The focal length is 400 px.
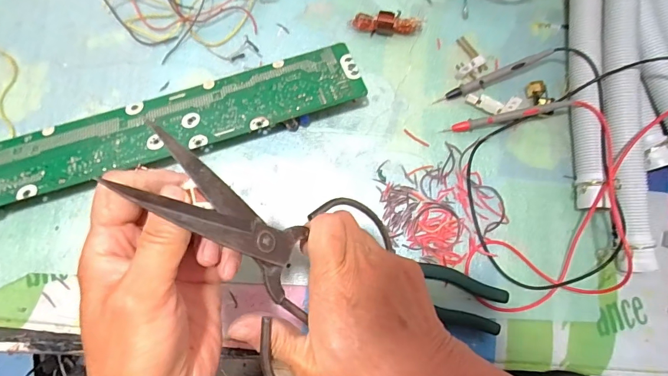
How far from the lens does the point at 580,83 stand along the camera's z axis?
0.44m

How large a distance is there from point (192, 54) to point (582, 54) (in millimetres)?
440

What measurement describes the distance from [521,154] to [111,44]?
493 mm

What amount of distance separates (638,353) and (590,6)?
37.7 centimetres

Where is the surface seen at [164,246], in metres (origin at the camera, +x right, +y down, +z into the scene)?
(-0.080, 0.028, 0.190)

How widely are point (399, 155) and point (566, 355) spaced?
0.27m

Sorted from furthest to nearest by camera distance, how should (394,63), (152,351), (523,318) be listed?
(394,63), (523,318), (152,351)

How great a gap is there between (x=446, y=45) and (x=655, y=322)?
380 mm

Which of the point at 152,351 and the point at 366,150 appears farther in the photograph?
the point at 366,150

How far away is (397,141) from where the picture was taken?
1.491 ft

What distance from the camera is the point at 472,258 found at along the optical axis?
0.43 m

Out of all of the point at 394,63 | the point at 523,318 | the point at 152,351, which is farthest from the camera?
the point at 394,63

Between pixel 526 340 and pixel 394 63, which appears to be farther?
pixel 394 63

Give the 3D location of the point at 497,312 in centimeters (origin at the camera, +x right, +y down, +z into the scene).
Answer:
(17.2, 13.0, 42.2)

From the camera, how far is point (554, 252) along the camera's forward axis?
436 mm

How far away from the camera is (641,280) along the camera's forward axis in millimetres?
434

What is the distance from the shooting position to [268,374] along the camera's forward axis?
0.721 feet

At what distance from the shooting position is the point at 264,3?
19.02 inches

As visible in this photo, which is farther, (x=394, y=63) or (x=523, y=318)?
(x=394, y=63)

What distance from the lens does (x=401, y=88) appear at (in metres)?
0.47

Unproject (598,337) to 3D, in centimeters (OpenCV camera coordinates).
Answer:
(28.1, 15.8, 42.6)

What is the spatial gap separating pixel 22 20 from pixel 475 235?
58.2 cm

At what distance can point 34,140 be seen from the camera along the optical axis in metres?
0.45
